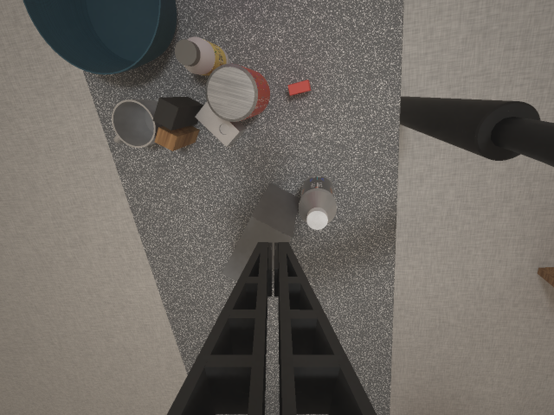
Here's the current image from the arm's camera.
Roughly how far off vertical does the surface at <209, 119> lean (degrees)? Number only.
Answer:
90
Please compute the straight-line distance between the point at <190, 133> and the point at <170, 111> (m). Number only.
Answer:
0.072
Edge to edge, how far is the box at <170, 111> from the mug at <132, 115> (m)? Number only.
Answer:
0.005
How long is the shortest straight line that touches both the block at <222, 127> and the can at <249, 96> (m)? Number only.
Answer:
0.009
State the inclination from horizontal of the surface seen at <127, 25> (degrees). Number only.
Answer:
0
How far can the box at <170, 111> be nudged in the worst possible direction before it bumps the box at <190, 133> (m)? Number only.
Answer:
0.008
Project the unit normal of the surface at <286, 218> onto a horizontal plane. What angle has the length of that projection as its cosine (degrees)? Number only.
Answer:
0
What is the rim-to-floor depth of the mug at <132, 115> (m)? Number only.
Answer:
0.080
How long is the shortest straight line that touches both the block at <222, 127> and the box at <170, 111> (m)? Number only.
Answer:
0.009
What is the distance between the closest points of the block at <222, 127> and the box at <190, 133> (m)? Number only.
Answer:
0.029
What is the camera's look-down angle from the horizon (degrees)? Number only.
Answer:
66
